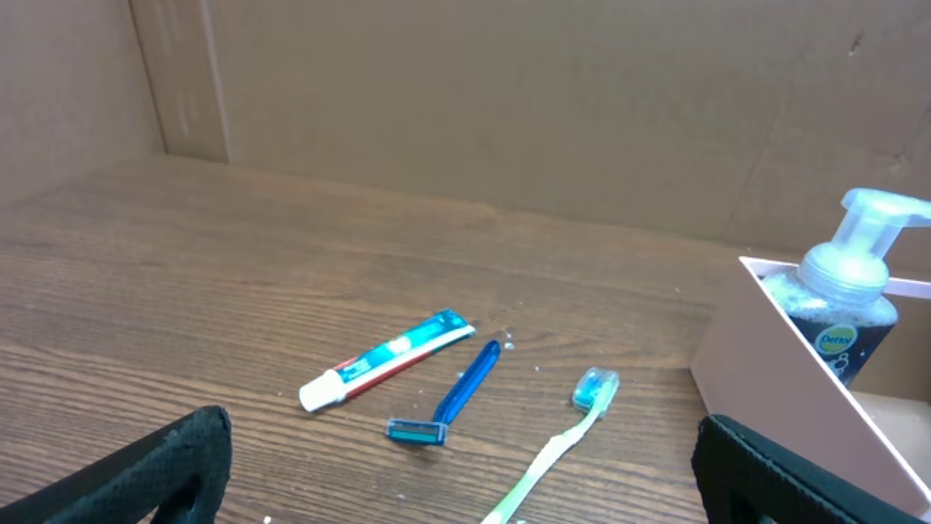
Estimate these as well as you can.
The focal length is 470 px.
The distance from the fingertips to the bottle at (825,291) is 29 cm.
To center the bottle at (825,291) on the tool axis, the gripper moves 22 cm to the right and 7 cm down.
